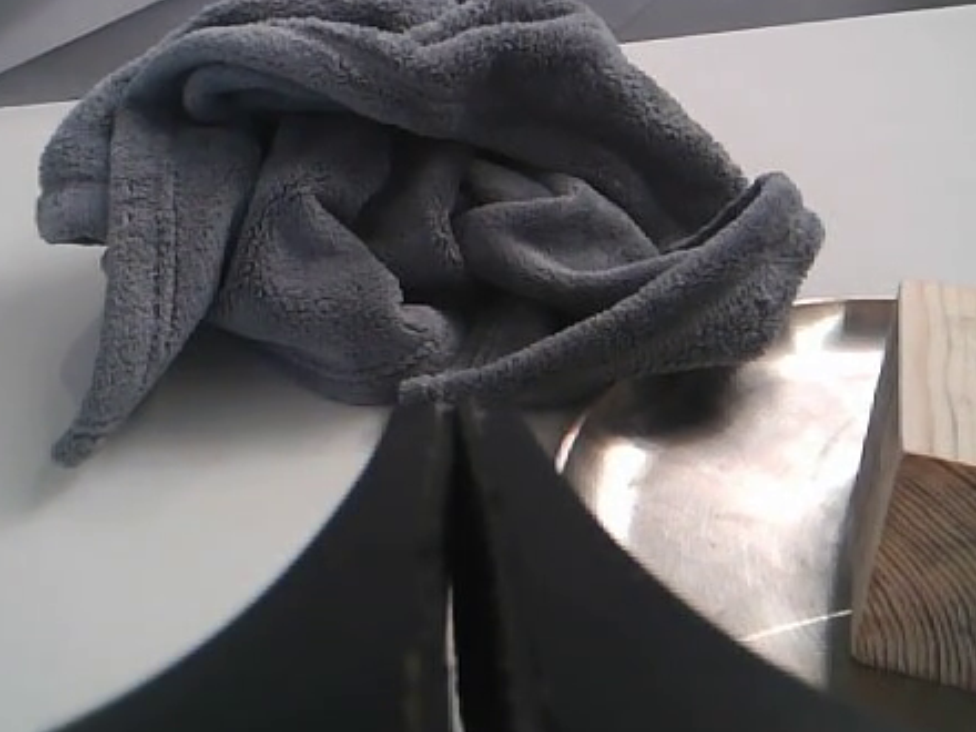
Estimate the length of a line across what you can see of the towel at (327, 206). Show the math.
True size ≈ 28.2 cm
Edges: (48, 241), (728, 158)
Size in pixels = √((728 - 48)² + (241 - 158)²) = 685 px
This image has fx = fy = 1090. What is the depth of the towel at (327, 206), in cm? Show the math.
Distance from the camera = focal length × true size / size in pixels = 1090 × 28.2 / 685 = 44.9 cm
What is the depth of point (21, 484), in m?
0.390
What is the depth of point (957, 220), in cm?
50.8
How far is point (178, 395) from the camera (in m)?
0.427
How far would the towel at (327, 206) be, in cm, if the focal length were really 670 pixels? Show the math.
Distance from the camera = focal length × true size / size in pixels = 670 × 28.2 / 685 = 27.6 cm
